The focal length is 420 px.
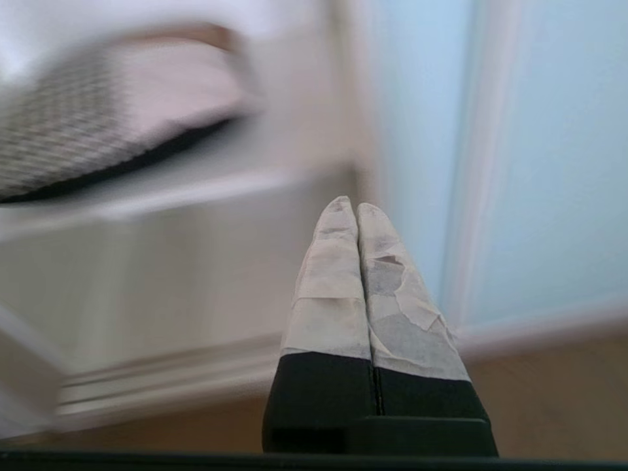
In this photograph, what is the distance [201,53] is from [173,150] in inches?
5.85

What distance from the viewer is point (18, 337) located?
0.81 m

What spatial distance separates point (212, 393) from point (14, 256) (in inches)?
19.13

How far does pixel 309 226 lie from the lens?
1159mm

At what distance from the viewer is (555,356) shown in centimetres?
89.6

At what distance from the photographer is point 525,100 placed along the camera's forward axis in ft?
1.48

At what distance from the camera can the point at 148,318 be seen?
103.1cm

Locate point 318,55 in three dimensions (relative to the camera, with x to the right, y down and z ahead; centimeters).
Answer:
(0.5, -33.0, 77.3)

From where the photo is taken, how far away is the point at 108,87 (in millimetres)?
594

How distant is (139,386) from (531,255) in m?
0.83

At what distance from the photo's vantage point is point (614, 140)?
51.6cm

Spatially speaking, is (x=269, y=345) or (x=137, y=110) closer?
(x=137, y=110)

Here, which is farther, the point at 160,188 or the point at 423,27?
the point at 160,188

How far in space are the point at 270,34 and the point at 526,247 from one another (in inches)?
24.93

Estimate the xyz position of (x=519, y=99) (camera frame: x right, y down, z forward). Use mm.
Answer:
(217, -144, 449)

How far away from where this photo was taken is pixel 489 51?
1.386 ft

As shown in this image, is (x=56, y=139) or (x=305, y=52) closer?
(x=56, y=139)

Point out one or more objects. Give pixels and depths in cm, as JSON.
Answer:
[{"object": "floor", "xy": [599, 385], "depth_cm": 84.6}]
